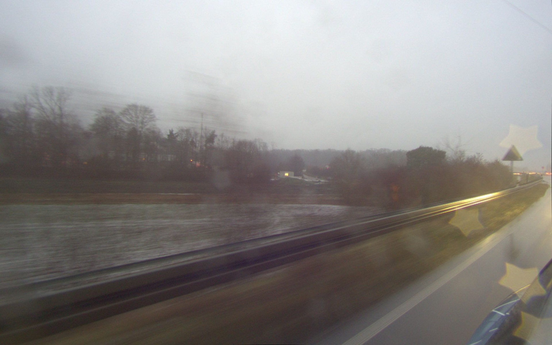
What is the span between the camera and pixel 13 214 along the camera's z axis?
3965 mm

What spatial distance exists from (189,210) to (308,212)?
3992mm

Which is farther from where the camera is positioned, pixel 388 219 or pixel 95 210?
pixel 388 219

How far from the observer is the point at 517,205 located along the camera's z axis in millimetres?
11782

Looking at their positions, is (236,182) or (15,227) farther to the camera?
(236,182)

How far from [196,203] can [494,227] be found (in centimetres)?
770

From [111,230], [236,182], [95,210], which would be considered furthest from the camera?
[111,230]

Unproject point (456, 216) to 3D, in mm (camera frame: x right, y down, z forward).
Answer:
(5803, 1420, 8987)

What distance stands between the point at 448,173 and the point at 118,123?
18.8 m

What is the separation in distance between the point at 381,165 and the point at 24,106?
487 inches

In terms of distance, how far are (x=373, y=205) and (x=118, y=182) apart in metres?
8.77

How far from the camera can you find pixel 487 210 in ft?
33.9

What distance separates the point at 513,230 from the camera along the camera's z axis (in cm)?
730

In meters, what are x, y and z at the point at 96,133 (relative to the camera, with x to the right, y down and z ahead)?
(-2.96, -0.57, 4.80)

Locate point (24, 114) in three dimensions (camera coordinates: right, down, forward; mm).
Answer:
(-4230, -902, 4878)

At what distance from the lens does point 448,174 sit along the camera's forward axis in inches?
676

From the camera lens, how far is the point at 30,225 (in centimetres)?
415

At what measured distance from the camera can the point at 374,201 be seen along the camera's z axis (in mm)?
10149

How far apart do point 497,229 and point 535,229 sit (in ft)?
2.89

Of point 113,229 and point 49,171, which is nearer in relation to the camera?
point 49,171

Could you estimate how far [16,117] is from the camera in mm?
4470

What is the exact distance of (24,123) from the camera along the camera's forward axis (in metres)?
4.62

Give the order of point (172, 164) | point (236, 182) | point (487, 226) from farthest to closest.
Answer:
point (487, 226), point (236, 182), point (172, 164)
